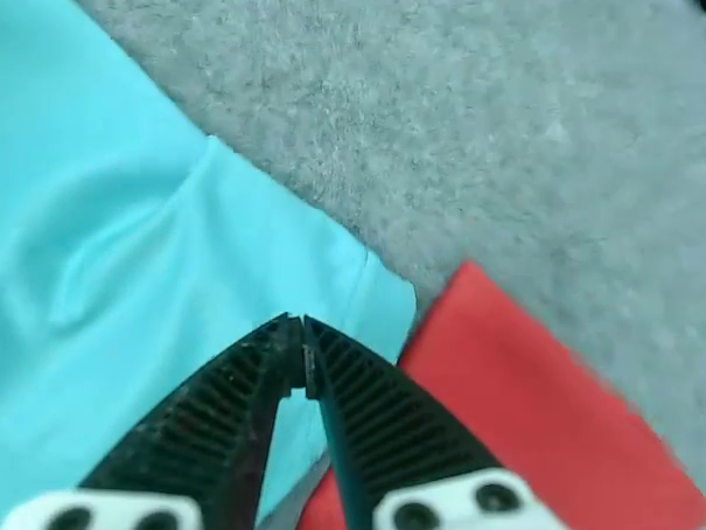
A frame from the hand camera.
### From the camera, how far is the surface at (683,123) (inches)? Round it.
Approx. 11 inches

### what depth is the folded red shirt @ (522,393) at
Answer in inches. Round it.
Approx. 9 inches

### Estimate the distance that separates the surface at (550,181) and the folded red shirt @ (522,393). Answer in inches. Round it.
Approx. 4 inches

